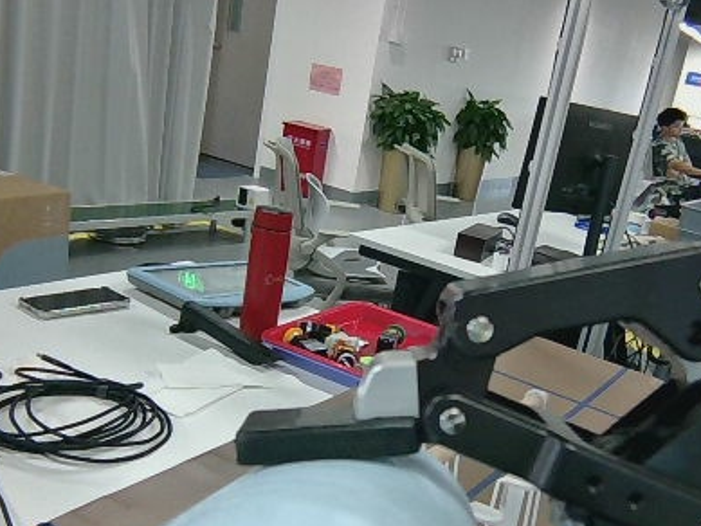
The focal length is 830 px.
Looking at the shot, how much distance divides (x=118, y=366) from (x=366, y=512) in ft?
3.682

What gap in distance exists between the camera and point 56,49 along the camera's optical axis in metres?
4.050

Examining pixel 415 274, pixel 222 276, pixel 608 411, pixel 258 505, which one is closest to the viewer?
pixel 258 505

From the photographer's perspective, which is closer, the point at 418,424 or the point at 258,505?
the point at 258,505

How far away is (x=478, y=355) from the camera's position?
0.166 meters

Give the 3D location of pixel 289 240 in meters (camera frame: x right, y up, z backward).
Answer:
(-0.099, 0.036, -1.375)

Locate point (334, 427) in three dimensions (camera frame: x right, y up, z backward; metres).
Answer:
(-0.003, -0.033, -0.168)

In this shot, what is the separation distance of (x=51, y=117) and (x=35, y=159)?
212mm

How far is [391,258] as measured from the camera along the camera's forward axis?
2211 millimetres

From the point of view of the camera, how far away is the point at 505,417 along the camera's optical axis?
163 millimetres

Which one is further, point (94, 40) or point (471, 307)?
point (94, 40)

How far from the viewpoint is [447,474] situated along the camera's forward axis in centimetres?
19.2

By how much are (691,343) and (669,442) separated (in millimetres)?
21

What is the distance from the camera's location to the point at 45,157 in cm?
412.5

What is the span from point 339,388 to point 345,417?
42.85 inches

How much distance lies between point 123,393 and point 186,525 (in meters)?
0.988

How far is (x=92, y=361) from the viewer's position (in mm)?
1211

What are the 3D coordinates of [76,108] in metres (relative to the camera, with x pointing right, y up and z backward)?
(-1.322, 0.743, -4.211)

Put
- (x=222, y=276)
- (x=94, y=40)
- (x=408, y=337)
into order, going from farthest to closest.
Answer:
(x=94, y=40) → (x=222, y=276) → (x=408, y=337)

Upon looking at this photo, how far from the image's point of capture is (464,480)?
34.61 inches

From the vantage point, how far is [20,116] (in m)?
3.971

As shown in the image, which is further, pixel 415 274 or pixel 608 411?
pixel 415 274

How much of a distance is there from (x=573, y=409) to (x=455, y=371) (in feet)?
3.350
